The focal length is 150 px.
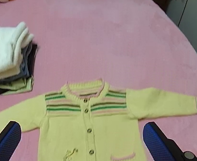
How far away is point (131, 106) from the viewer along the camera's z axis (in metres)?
0.48

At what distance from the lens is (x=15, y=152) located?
1.176 feet

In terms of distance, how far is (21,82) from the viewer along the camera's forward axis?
494mm

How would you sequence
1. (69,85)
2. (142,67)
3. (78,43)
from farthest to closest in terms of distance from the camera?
(78,43) → (142,67) → (69,85)

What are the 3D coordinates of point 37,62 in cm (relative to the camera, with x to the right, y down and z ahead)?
(-26.3, -7.8, 59.3)

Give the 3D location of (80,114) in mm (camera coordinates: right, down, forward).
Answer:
(-58, 108, 462)

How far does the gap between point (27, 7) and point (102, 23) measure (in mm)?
604

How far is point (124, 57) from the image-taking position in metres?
0.62

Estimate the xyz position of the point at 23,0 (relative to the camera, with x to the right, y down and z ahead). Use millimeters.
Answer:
(-610, -683, 990)

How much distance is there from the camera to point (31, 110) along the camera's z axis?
448 mm

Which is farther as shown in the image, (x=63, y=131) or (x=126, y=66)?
(x=126, y=66)

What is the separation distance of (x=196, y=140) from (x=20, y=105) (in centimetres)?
63.8

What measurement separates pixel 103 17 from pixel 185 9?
4.112ft

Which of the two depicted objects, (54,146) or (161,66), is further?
(161,66)

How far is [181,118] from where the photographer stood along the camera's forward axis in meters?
0.46

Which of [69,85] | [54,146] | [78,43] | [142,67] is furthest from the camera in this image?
[78,43]

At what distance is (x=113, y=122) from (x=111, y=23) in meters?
0.56

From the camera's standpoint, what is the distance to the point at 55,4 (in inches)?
36.25

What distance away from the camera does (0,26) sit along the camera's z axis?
77.4 cm

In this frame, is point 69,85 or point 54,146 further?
point 69,85

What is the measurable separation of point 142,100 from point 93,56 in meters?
0.28

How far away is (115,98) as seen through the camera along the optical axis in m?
0.50

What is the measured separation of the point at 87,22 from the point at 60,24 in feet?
0.50
